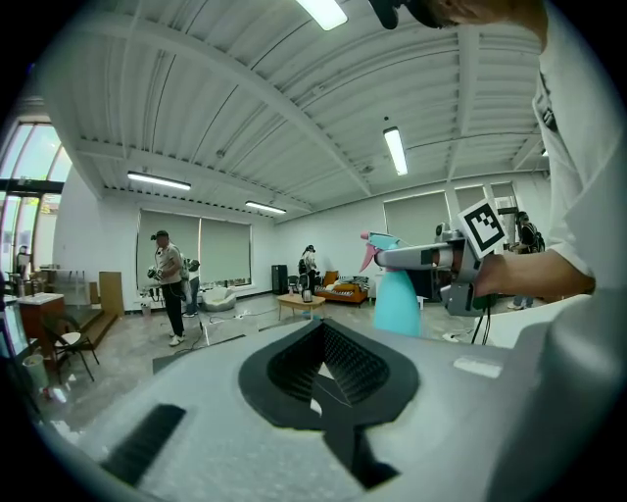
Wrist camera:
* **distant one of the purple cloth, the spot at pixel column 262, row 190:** Not in frame.
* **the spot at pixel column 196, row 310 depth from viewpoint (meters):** 2.71
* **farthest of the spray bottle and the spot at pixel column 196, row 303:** spot at pixel column 196, row 303
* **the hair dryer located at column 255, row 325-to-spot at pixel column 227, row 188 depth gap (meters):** Can't see any hair dryer.
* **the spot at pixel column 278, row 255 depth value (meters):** 5.56
